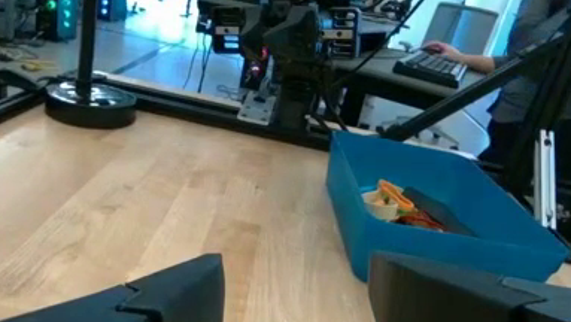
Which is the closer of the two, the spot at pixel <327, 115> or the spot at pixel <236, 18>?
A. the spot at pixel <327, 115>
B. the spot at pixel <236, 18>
B. the spot at pixel <236, 18>
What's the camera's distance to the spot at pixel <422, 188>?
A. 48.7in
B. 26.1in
B. 26.1in
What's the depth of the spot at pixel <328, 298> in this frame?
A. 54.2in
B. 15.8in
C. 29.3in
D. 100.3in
B. 15.8in
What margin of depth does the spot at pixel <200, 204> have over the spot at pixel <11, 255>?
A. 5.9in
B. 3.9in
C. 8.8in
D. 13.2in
A. 5.9in
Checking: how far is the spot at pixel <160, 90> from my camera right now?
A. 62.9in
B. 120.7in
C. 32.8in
C. 32.8in
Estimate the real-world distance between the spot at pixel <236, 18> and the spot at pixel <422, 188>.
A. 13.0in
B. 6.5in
A. 13.0in
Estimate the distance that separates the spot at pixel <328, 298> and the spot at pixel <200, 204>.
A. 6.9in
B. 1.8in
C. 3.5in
A. 6.9in
